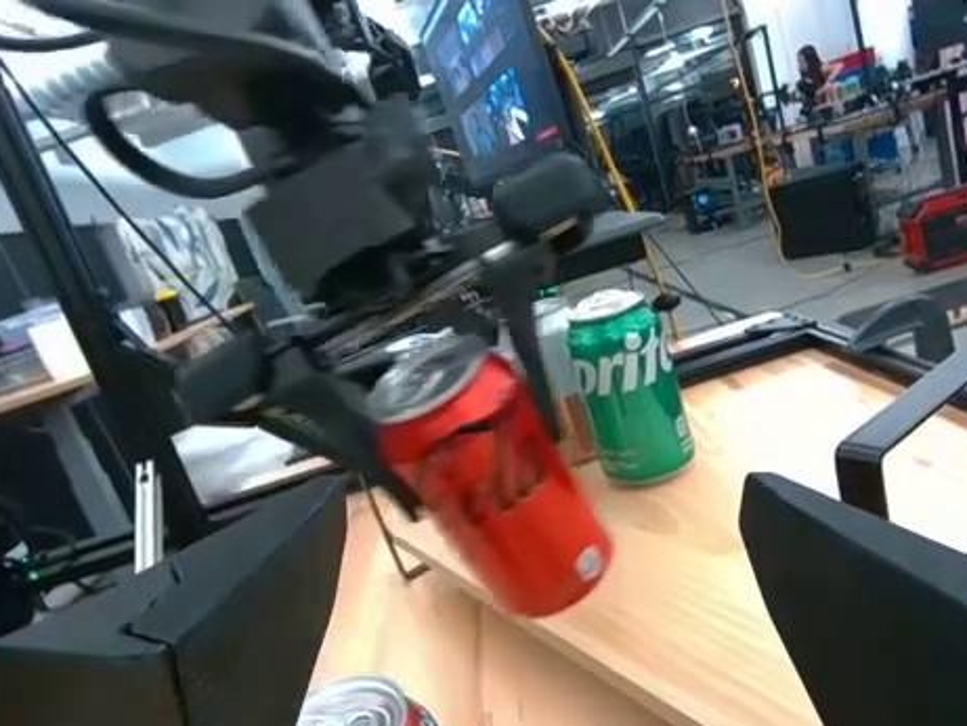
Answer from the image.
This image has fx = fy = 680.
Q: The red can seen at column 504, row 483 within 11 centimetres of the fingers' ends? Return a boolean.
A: False
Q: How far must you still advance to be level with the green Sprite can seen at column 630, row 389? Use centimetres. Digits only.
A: 31.8
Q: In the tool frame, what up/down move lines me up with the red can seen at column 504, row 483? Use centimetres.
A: 7.8 down
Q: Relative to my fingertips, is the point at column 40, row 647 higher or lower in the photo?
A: Lower
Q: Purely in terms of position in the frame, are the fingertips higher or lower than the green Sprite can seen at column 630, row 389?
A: Lower
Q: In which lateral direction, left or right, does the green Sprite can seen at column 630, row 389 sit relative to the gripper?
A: right
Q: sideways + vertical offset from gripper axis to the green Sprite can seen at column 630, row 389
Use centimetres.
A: 8.2 right, then 10.5 down
